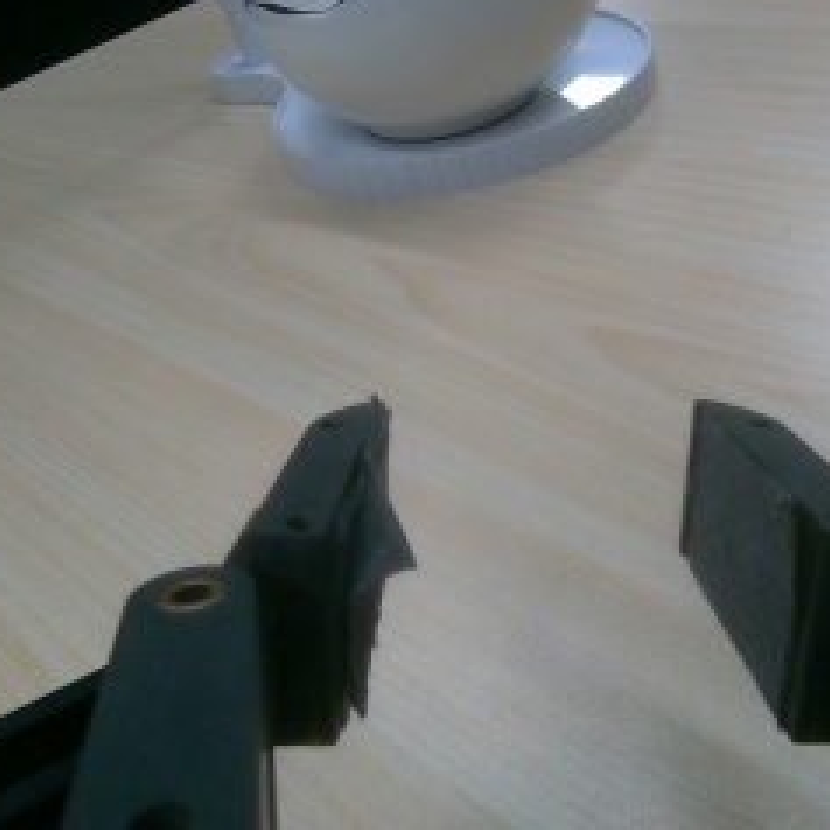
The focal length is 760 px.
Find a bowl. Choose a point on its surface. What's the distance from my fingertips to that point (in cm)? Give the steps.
Where the fingertips would meet: pixel (528, 453), depth ~ 11.2 cm
Bowl: pixel (422, 61), depth ~ 24.5 cm
Forward = object depth - fingertip depth = 24.5 - 11.2 = 13.3 cm
Right of the fingertips ~ -2.4 cm
Down from the fingertips ~ -11.9 cm
Distance = sqrt(forward**2 + right**2 + down**2) = sqrt(13.3**2 + (-2.4)**2 + (-11.9)**2) = 18.0 cm
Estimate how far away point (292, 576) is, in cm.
7.1
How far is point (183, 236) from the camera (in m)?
0.299
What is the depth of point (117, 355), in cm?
24.6
